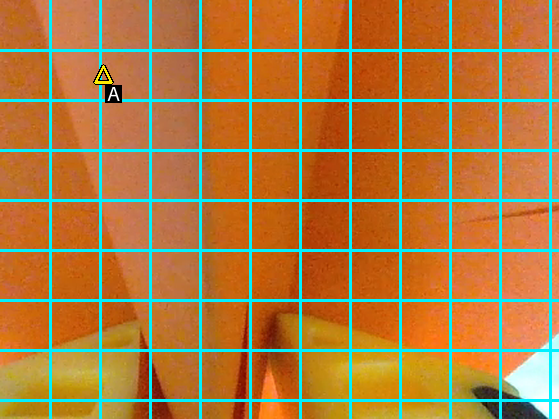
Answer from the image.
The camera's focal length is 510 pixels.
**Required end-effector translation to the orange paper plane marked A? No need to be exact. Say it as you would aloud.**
left by one centimetre / up by six centimetres / back by two centimetres

